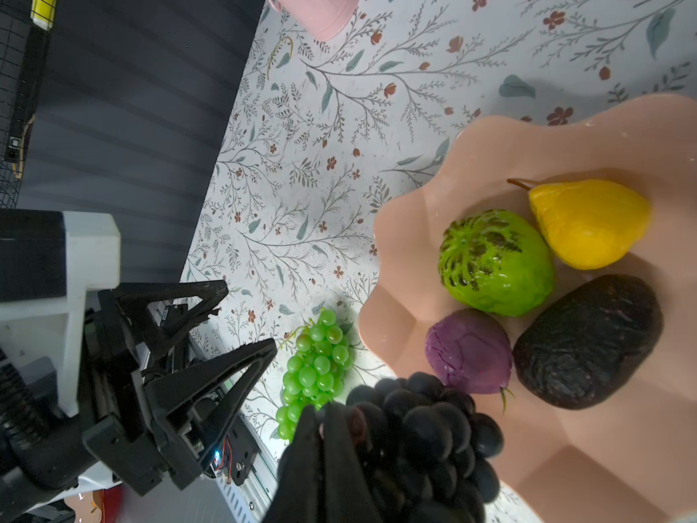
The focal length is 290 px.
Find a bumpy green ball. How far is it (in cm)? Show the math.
Pixel: (493, 267)
Edge pixels: (492, 312), (502, 210)
Apparent size = √((502 - 492)² + (312 - 210)²) = 102 px
Actual size ≈ 6.7 cm
Depth = focal length × actual size / apparent size = 290 × 6.7 / 102 = 19.0 cm
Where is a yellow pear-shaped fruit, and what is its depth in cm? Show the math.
Pixel: (592, 215)
Edge pixels: (587, 180), (596, 268)
Apparent size = √((596 - 587)² + (268 - 180)²) = 88 px
Actual size ≈ 5.1 cm
Depth = focal length × actual size / apparent size = 290 × 5.1 / 88 = 16.8 cm
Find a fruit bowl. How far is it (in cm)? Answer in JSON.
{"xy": [653, 456], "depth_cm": 16.8}
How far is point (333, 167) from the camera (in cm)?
38.5
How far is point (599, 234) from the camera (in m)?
0.17
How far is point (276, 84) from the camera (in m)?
0.47
